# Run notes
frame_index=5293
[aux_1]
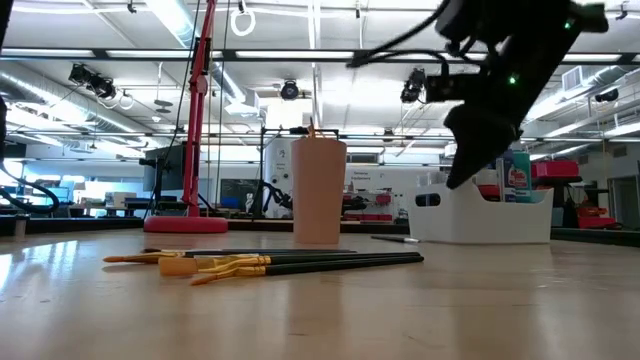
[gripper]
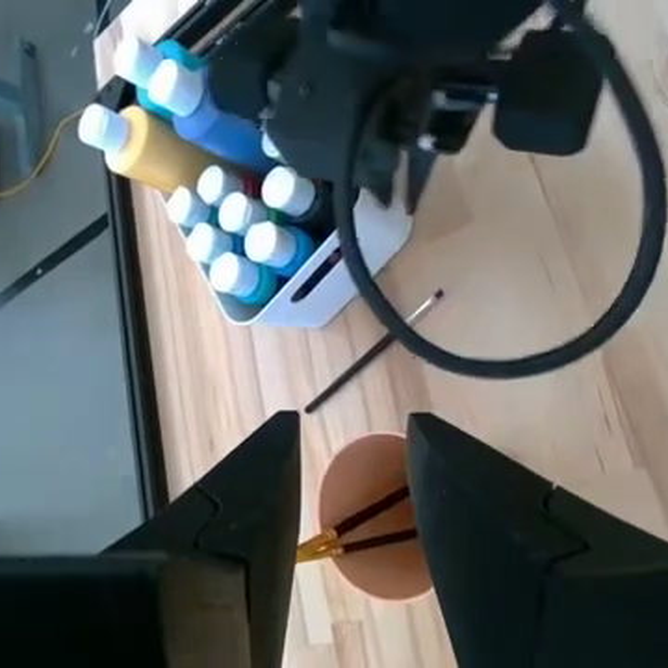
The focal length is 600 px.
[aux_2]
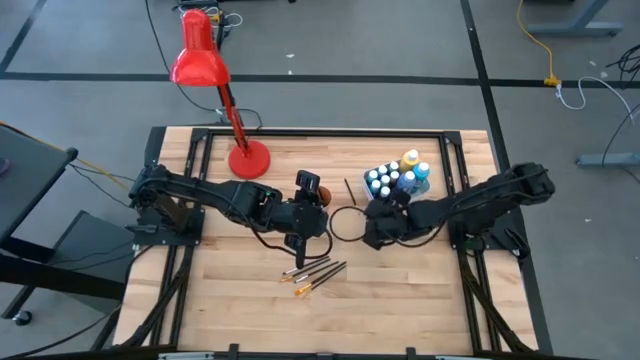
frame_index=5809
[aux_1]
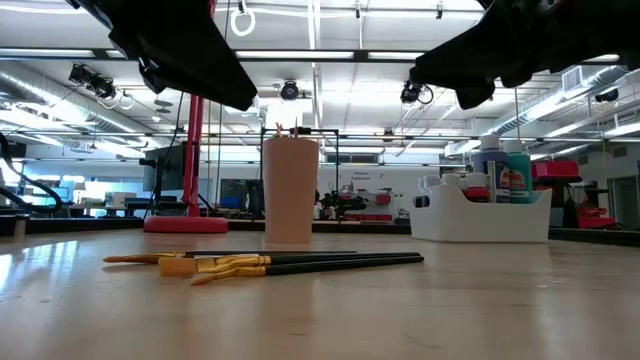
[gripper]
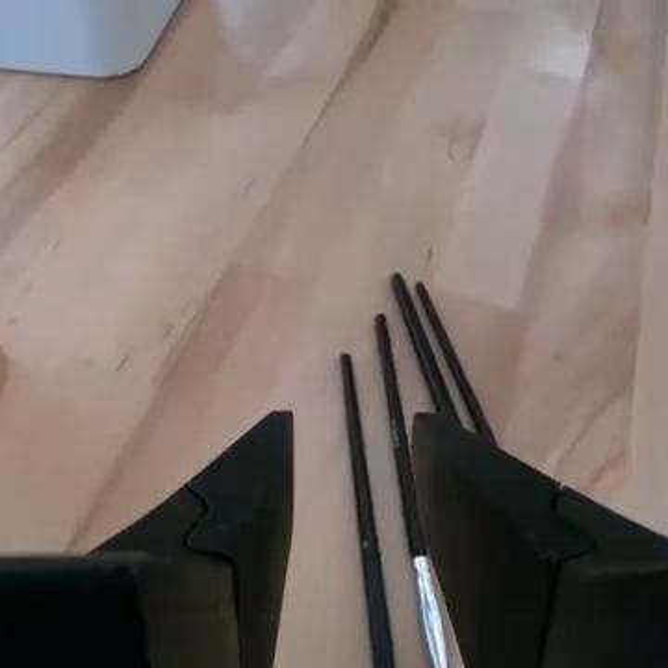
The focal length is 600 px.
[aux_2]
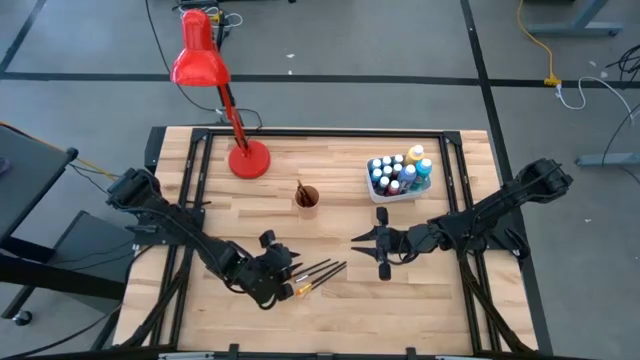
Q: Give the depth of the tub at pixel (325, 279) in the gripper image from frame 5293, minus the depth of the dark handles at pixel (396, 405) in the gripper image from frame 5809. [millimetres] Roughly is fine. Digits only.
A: 167
